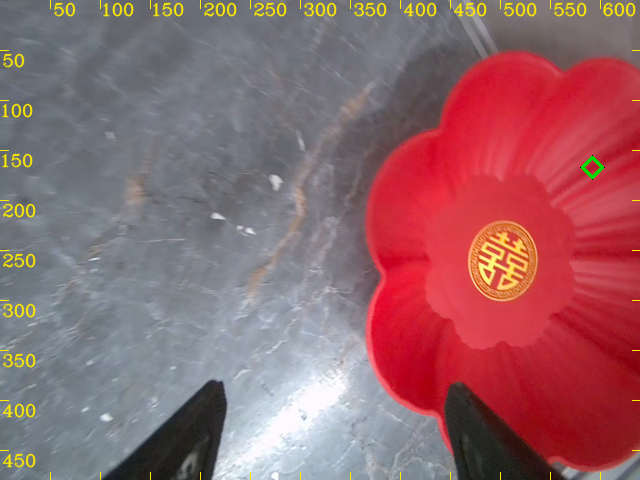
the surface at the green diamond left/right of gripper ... right
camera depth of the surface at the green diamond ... 20.1 cm
